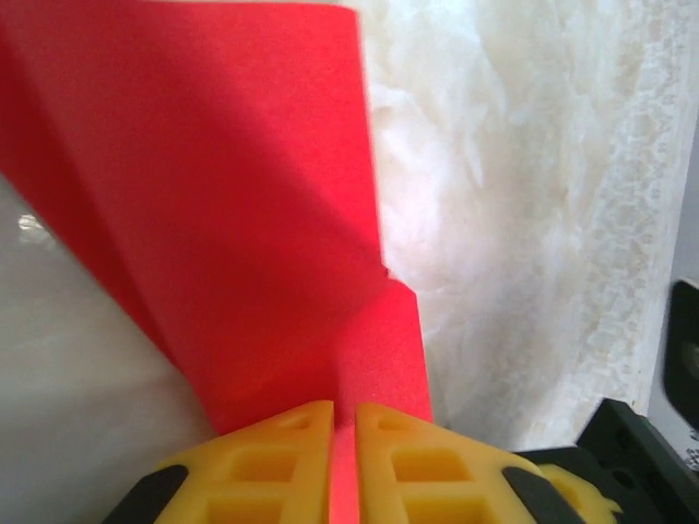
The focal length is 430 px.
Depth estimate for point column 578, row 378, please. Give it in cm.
About 26.0 cm from the camera.

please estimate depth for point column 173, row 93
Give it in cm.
The camera is 6.7 cm from point column 173, row 93.

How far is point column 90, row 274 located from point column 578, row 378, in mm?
It comes to 276 mm.

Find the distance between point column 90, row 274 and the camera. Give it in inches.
2.5 in.

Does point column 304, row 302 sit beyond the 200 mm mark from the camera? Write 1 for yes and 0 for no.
0

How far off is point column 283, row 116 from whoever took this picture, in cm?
It's roughly 8.2 cm from the lens.

